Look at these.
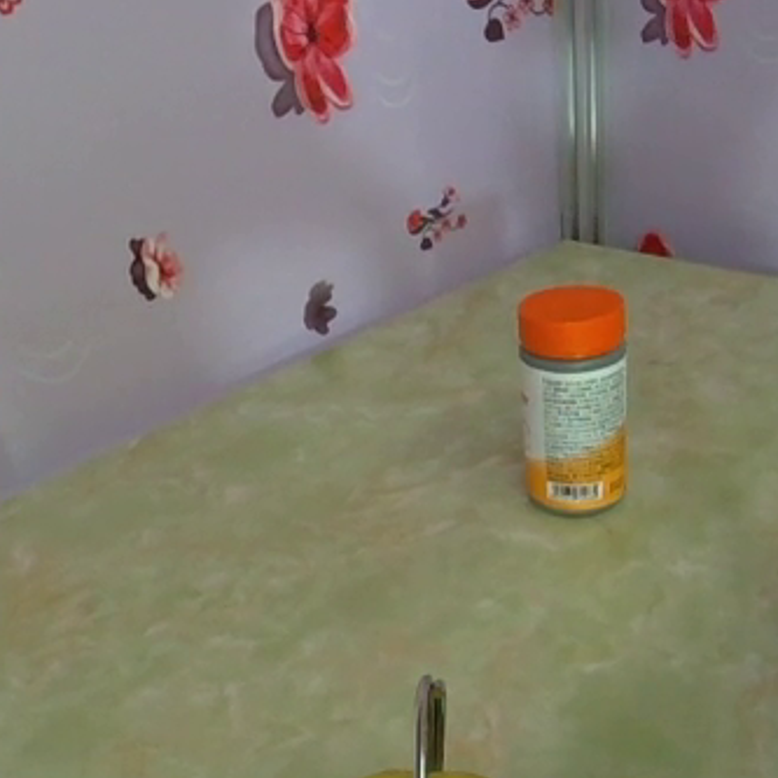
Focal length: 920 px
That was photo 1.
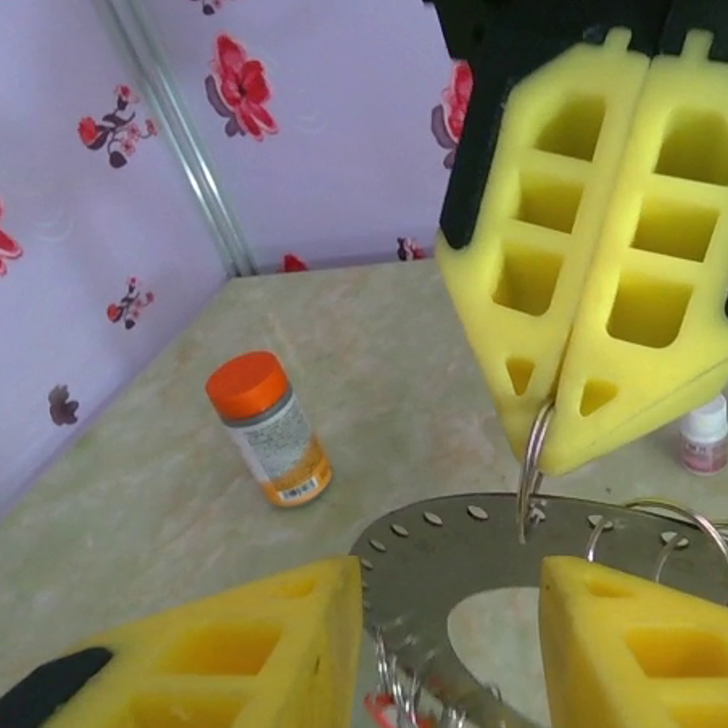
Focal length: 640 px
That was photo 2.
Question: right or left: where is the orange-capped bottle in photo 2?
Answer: left

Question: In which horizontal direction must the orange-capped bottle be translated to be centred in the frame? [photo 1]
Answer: left

